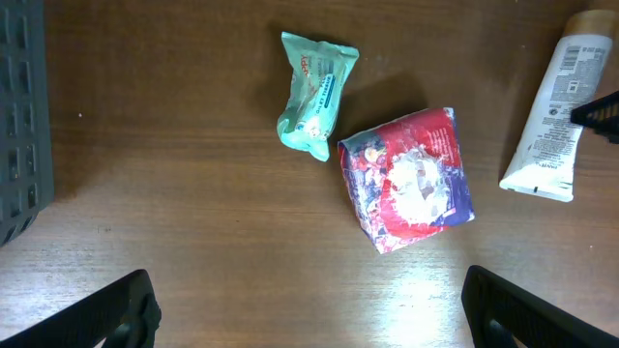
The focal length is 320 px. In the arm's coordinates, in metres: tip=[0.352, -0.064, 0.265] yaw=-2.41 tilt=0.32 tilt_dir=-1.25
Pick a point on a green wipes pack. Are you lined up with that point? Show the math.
Green wipes pack: pixel (321, 59)
Where the gripper would land: (277, 166)
Offset right in the picture ≈ 0.043 m
Offset up in the picture ≈ 0.112 m
Picture right, in the arm's axes = (cos(yaw), sin(yaw)) = (cos(-2.41), sin(-2.41)) = (-0.744, -0.668)
Picture up, in the arm's axes = (-sin(yaw), cos(yaw)) = (0.668, -0.744)
Move = offset right × picture right + offset up × picture up = 0.043 × (-0.744, -0.668) + 0.112 × (0.668, -0.744) = (0.043, -0.112) m
Goal = tip + move = (0.352, -0.064) + (0.043, -0.112) = (0.395, -0.176) m
Length of the move = √(0.043² + (-0.112)²) = 0.120 m
Lined up (within 0.02 m)? 0.120 ≥ 0.02, so no
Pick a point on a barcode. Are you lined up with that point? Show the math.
Barcode: pixel (571, 58)
Where the gripper would land: (277, 166)
Offset right in the picture ≈ 0.322 m
Offset up in the picture ≈ 0.124 m
Picture right, in the arm's axes = (cos(yaw), sin(yaw)) = (cos(-2.41), sin(-2.41)) = (-0.744, -0.668)
Picture up, in the arm's axes = (-sin(yaw), cos(yaw)) = (0.668, -0.744)
Move = offset right × picture right + offset up × picture up = 0.322 × (-0.744, -0.668) + 0.124 × (0.668, -0.744) = (-0.157, -0.307) m
Goal = tip + move = (0.352, -0.064) + (-0.157, -0.307) = (0.195, -0.371) m
Length of the move = √((-0.157)² + (-0.307)²) = 0.345 m
Lined up (within 0.02 m)? 0.345 ≥ 0.02, so no
